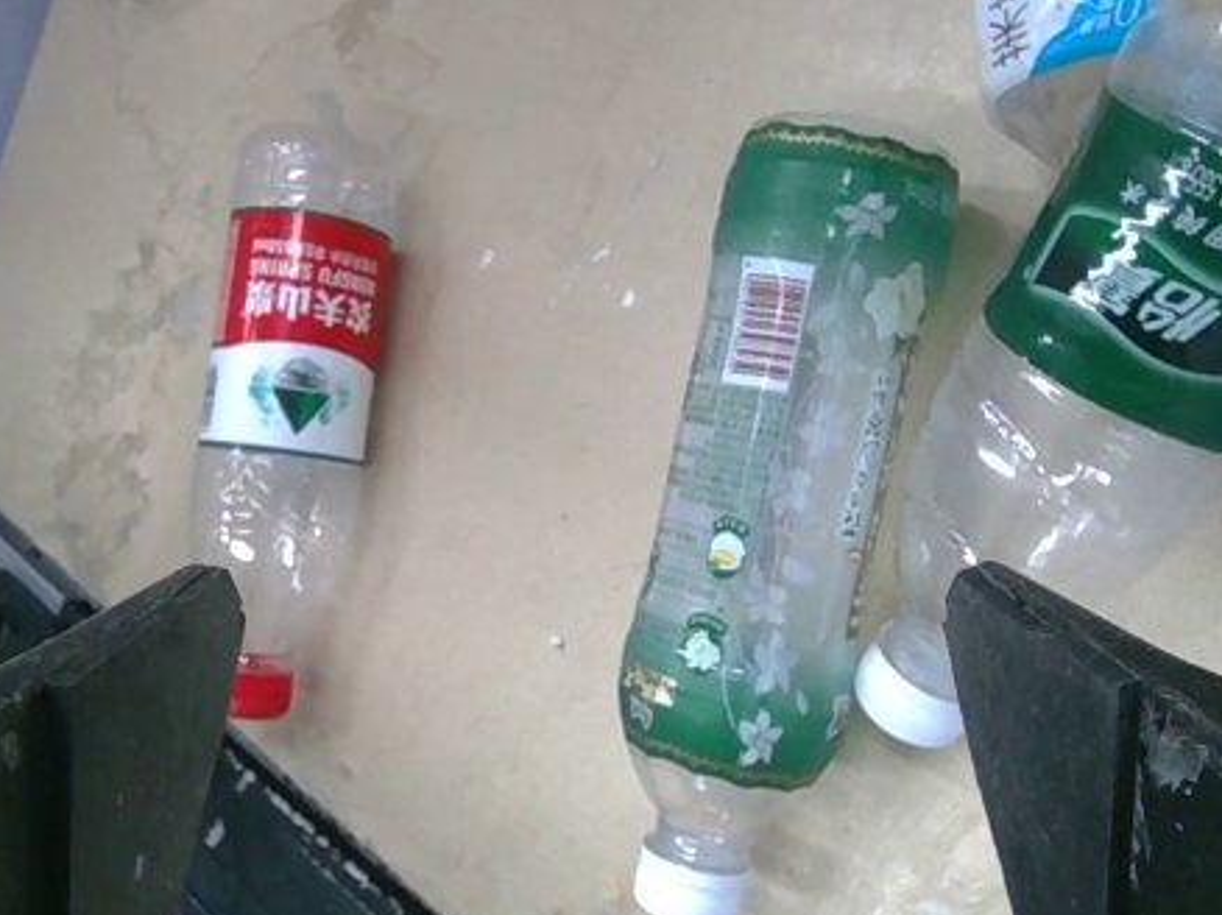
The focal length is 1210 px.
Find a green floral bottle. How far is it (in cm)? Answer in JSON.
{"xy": [838, 205], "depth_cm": 30.7}
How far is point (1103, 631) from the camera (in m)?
0.12
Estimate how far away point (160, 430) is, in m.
0.58
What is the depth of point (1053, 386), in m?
0.26
